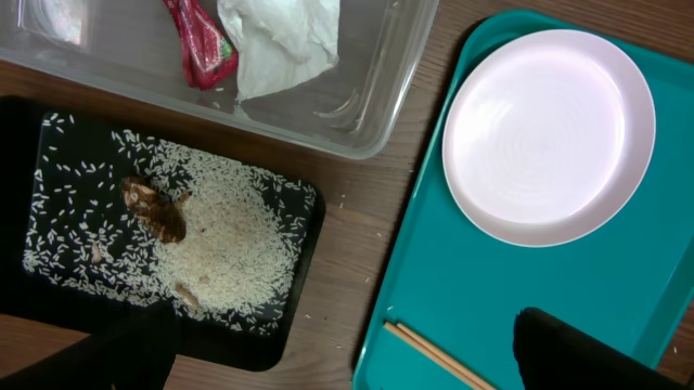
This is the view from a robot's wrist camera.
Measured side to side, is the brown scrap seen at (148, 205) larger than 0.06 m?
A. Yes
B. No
B.
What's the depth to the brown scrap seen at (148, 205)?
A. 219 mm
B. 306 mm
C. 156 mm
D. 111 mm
B.
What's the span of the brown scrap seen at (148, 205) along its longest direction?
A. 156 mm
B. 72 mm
B.
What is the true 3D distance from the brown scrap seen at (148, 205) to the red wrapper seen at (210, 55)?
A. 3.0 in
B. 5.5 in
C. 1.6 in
B.
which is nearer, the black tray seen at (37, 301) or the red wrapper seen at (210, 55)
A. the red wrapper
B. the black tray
A.
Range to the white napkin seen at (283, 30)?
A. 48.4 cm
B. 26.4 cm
B.
